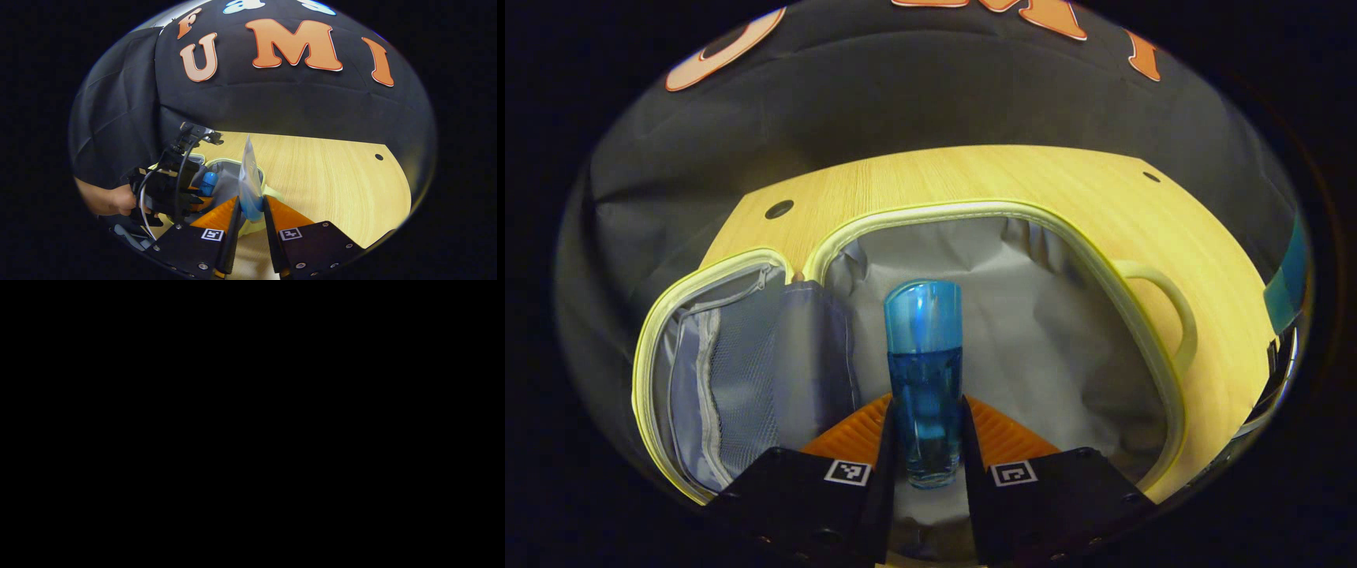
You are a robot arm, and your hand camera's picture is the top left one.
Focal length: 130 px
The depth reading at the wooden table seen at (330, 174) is 353 millimeters.
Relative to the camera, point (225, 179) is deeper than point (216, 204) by 89 millimeters.
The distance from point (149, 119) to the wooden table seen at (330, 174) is 1111 millimeters.
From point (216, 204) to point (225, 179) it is 107 millimeters.
